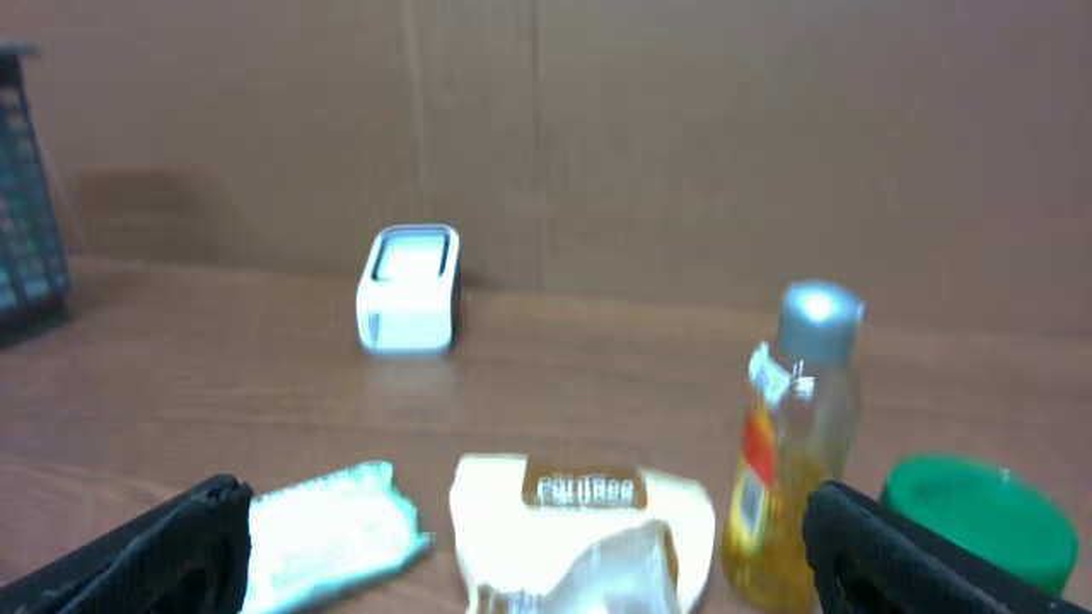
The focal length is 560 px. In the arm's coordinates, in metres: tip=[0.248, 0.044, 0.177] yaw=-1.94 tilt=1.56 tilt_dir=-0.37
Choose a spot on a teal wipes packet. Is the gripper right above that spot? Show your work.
Teal wipes packet: pixel (335, 538)
Going straight down, the gripper lands: below the image
Offset right in the image ≈ -0.116 m
Offset up in the image ≈ 0.146 m
Image right, in the arm's axes = (cos(yaw), sin(yaw)) = (cos(-1.94), sin(-1.94)) = (-0.361, -0.933)
Image up, in the arm's axes = (-sin(yaw), cos(yaw)) = (0.933, -0.361)
Move = offset right × image right + offset up × image up = -0.116 × (-0.361, -0.933) + 0.146 × (0.933, -0.361) = (0.178, 0.056) m
Goal = tip + move = (0.248, 0.044) + (0.178, 0.056) = (0.426, 0.100) m
Length of the move = √(0.178² + 0.056²) = 0.187 m
Lined up (within 0.02 m)? 0.187 ≥ 0.02, so no
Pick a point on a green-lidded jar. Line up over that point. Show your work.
Green-lidded jar: pixel (964, 497)
Going straight down, the gripper lands: below the image
Offset right in the image ≈ 0.179 m
Offset up in the image ≈ 0.107 m
Image right, in the arm's axes = (cos(yaw), sin(yaw)) = (cos(-1.94), sin(-1.94)) = (-0.361, -0.933)
Image up, in the arm's axes = (-sin(yaw), cos(yaw)) = (0.933, -0.361)
Move = offset right × image right + offset up × image up = 0.179 × (-0.361, -0.933) + 0.107 × (0.933, -0.361) = (0.035, -0.206) m
Goal = tip + move = (0.248, 0.044) + (0.035, -0.206) = (0.283, -0.162) m
Length of the move = √(0.035² + (-0.206)²) = 0.209 m
Lined up before moving (within 0.02 m)? 0.209 ≥ 0.02, so no
